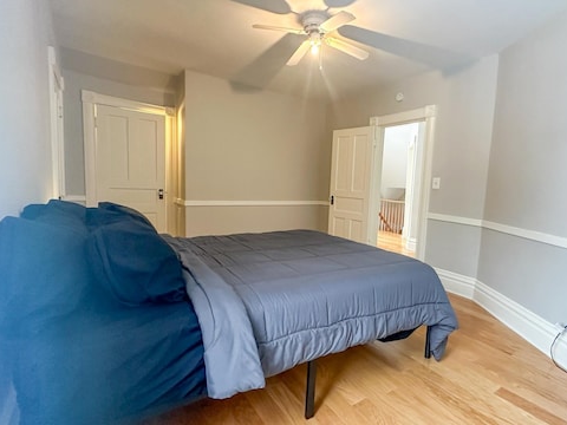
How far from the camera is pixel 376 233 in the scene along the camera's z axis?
13.7ft

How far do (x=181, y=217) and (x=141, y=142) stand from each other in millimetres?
1178

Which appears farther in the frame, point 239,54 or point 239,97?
point 239,97

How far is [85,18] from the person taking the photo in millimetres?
2799

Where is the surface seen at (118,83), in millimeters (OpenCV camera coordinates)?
(-2034, -1622, 4216)

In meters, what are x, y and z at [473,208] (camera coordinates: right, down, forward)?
(1.93, -0.04, 3.00)

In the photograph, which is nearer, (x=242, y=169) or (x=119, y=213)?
(x=119, y=213)

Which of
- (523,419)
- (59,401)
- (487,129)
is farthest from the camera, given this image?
(487,129)

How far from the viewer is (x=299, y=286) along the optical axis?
1.50 meters

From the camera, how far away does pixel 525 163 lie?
236cm

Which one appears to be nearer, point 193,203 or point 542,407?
point 542,407

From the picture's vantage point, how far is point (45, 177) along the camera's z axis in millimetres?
2502

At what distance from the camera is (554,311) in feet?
6.52

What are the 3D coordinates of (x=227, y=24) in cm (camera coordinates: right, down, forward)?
(-45, -155, 267)

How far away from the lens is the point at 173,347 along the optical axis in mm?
1167

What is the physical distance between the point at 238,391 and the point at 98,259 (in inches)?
26.5

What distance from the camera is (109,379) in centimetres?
107

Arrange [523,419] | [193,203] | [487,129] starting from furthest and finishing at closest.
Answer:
[193,203] → [487,129] → [523,419]

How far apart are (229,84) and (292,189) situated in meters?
1.68

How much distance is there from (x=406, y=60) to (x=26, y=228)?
3.35 metres

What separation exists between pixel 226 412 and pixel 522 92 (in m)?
3.14

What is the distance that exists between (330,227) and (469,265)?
80.9 inches

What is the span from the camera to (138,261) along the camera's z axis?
118 centimetres
